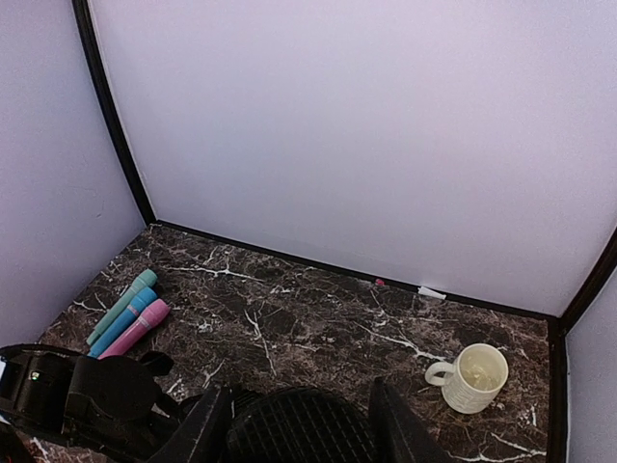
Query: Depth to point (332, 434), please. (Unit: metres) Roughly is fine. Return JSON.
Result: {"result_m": 0.07}
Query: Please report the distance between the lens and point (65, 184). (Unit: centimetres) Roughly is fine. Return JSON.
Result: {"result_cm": 70}
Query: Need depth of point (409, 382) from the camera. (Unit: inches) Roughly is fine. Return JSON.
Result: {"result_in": 20}
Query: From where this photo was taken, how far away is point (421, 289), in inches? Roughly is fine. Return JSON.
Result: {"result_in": 27}
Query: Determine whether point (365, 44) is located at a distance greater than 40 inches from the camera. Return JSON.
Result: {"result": false}
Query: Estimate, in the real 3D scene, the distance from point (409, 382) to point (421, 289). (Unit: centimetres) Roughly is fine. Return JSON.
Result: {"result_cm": 23}
